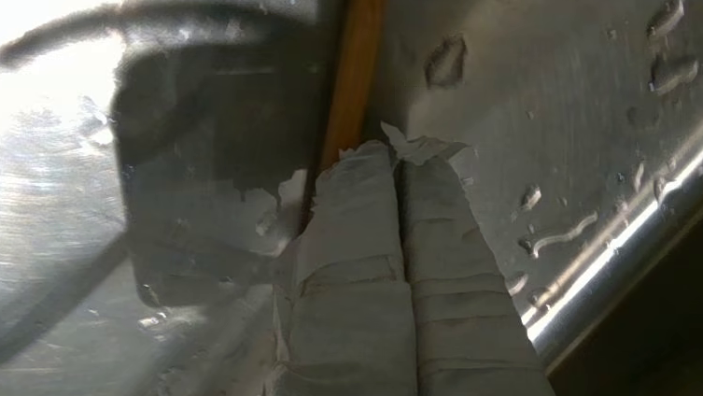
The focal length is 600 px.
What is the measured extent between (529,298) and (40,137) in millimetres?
128

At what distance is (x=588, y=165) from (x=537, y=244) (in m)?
0.024

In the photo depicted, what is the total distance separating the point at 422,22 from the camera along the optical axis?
127 mm

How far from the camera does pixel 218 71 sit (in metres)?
0.121

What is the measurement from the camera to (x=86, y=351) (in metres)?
0.142

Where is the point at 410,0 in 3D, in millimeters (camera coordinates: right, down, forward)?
(12, -41, 125)

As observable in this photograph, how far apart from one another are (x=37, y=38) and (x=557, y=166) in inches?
4.70

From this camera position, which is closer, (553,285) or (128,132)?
(128,132)

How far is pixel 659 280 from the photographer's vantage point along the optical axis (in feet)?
0.551

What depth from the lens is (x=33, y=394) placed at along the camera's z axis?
0.144 m

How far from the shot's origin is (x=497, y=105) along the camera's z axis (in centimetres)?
14.0

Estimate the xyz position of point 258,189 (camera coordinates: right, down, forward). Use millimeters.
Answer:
(-21, -2, 135)

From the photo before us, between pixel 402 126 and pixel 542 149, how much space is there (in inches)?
1.47

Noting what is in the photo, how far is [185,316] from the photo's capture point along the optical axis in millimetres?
145

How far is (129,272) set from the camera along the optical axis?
136mm

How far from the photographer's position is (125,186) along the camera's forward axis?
127 millimetres

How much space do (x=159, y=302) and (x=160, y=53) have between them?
0.059m

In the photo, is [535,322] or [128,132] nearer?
[128,132]

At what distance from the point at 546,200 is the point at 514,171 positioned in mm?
13

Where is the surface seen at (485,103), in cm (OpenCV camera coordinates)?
(3.0, -2.2, 13.9)
